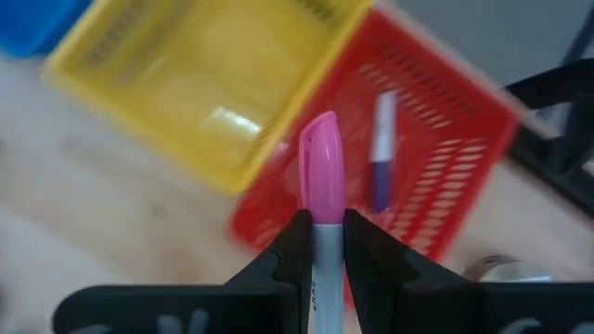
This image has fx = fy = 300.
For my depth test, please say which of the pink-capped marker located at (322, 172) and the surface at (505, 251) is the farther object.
The surface at (505, 251)
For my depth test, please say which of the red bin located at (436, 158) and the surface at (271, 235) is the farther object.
The red bin located at (436, 158)
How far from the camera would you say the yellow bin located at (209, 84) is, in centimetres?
20.8 centimetres
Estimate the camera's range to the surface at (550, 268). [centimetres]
24.5 centimetres
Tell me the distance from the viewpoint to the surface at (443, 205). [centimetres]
19.0 centimetres
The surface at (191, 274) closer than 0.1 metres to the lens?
No
